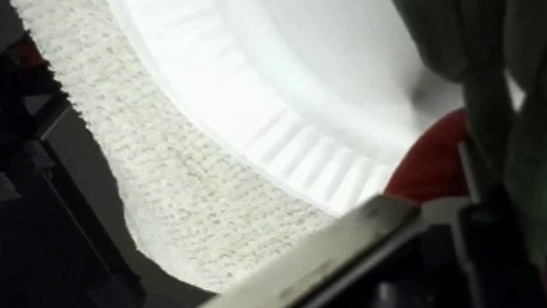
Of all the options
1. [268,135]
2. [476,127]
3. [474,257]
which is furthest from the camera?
[268,135]

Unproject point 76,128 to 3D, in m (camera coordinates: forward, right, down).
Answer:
(0.425, -0.111, -0.015)

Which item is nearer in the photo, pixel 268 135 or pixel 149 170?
pixel 268 135

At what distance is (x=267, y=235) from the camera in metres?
0.298

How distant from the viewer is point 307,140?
256 mm

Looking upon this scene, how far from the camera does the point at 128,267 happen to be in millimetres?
476

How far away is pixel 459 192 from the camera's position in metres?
0.150

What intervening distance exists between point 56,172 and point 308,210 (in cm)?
19.3

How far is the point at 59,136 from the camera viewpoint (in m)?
0.413

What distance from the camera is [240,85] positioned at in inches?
9.72

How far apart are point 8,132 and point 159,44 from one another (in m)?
0.192

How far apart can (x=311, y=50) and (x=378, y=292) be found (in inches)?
5.31

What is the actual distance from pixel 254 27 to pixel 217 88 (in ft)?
0.092

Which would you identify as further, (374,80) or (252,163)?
(252,163)

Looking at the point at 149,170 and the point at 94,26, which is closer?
the point at 94,26

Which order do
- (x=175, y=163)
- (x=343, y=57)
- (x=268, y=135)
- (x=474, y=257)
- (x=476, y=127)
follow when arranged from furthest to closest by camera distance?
(x=175, y=163)
(x=268, y=135)
(x=343, y=57)
(x=476, y=127)
(x=474, y=257)

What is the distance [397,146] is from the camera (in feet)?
0.816

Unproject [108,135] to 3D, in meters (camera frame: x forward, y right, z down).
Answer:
(0.279, -0.061, -0.008)

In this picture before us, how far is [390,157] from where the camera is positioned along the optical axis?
252mm

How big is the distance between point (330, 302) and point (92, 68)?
0.181 m

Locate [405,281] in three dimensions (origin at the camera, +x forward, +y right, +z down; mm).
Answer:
(117, 22, 22)

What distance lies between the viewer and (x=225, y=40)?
0.777ft

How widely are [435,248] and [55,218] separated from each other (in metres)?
0.354
